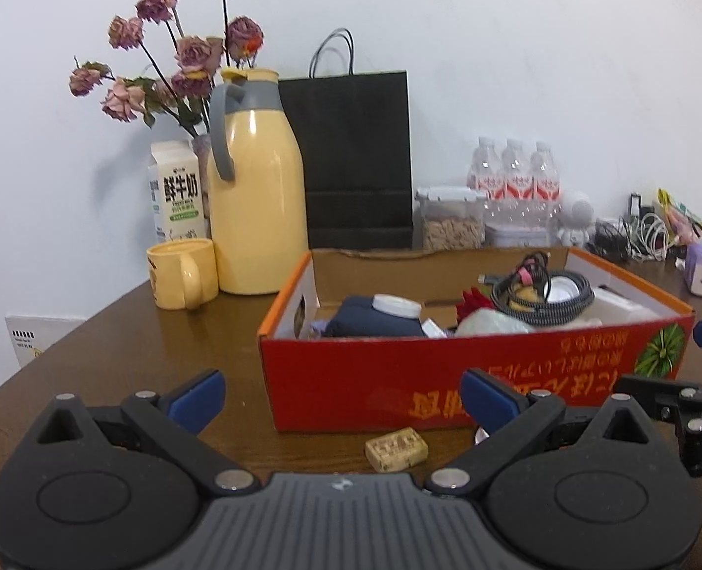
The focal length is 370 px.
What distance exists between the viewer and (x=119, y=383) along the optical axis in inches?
10.89

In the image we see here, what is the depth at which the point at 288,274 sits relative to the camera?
50.2 cm

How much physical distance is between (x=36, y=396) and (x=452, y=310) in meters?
0.451

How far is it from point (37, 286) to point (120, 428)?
42.74 inches

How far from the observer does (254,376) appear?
29.7 centimetres

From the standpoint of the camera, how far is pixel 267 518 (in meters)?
0.049

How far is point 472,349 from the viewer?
199 mm

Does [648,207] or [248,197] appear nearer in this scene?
[248,197]

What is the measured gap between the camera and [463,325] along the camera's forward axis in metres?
0.242

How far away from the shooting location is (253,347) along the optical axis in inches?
13.69

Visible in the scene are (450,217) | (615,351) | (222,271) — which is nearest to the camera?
(615,351)

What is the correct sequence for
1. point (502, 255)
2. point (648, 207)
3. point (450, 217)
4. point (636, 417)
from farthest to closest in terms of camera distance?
point (648, 207) > point (450, 217) > point (502, 255) > point (636, 417)

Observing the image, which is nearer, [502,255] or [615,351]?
[615,351]

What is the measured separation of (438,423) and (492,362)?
53 millimetres

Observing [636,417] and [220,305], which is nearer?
[636,417]

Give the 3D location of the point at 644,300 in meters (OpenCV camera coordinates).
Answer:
(0.272, 0.015, 0.262)

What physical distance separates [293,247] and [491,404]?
0.421 meters

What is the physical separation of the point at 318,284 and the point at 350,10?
56.6 cm

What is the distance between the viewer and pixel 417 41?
1.983ft

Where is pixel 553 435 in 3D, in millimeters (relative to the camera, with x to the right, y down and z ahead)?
(53, 40, 81)

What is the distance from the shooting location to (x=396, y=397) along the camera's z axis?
21.2cm

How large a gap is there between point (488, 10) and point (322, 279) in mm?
664

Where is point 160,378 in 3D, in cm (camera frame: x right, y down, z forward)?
(-16.8, 8.3, 29.0)
